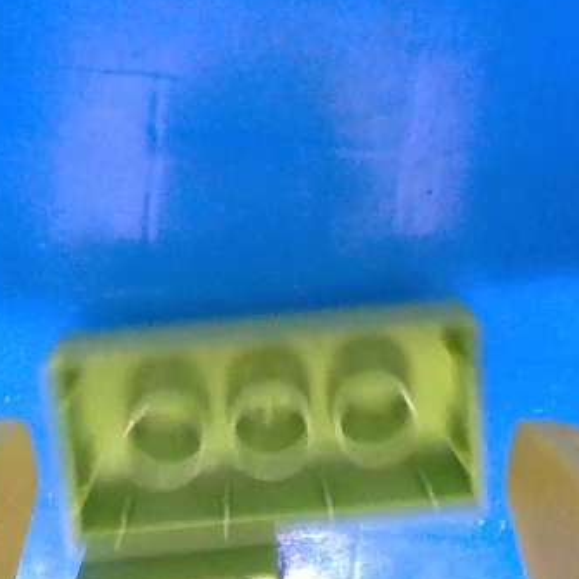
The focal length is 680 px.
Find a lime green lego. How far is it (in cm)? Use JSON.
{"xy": [208, 434], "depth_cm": 10.1}
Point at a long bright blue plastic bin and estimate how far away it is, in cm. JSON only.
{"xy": [57, 64], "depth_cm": 10.9}
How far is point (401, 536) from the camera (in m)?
0.121
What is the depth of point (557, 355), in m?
0.117
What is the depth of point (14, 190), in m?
0.112
